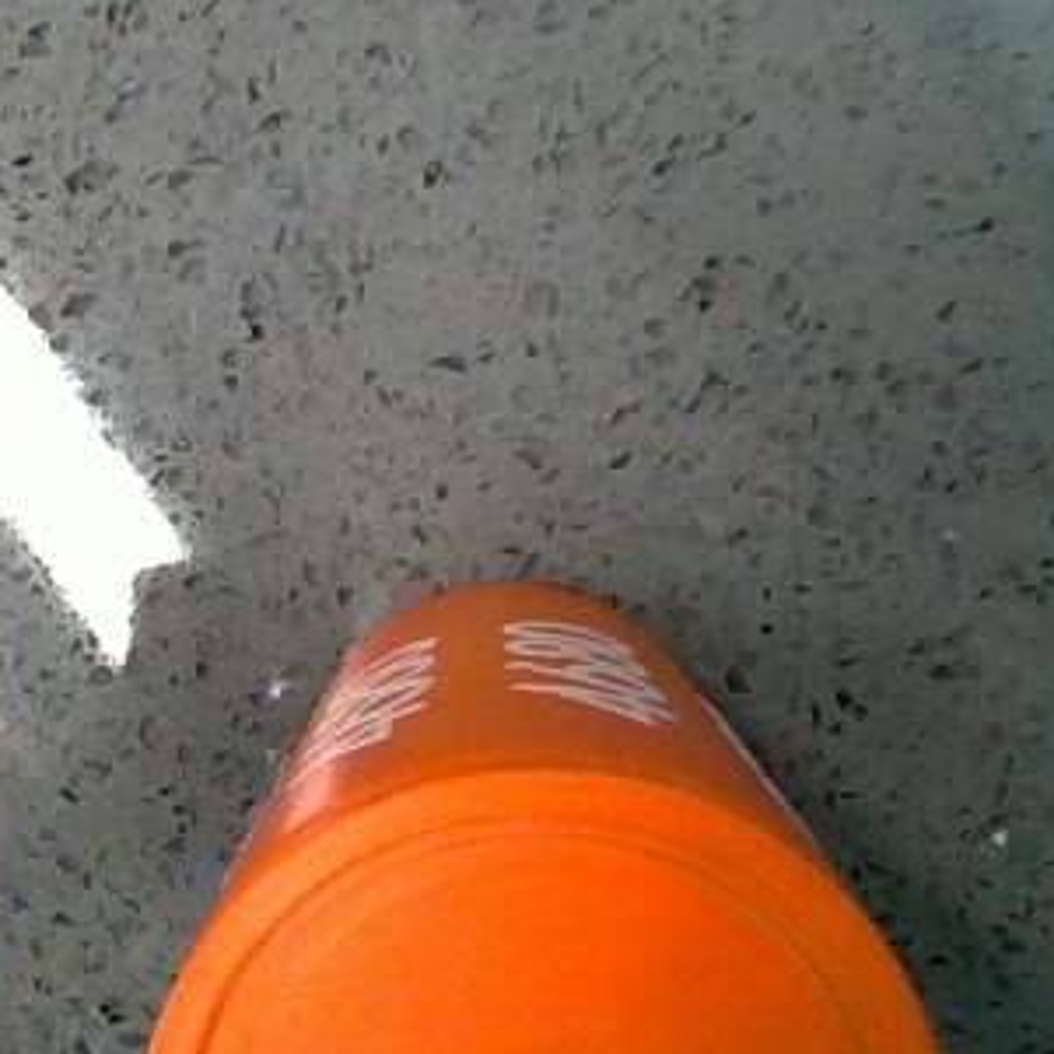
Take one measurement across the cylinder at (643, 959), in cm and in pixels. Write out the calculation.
Physical span ≈ 3.9 cm
Edge pixels: (187, 959), (898, 959)
Span in the image = 898 − 187 = 711 px
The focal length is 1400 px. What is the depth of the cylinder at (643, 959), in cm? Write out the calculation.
Depth = focal length × physical span / span in the image = 1400 × 3.9 / 711 = 7.7 cm
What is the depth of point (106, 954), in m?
0.15
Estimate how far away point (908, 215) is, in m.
0.15
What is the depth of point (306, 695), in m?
0.15
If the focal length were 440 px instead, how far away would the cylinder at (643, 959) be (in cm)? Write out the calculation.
Depth = focal length × physical span / span in the image = 440 × 3.9 / 711 = 2.4 cm
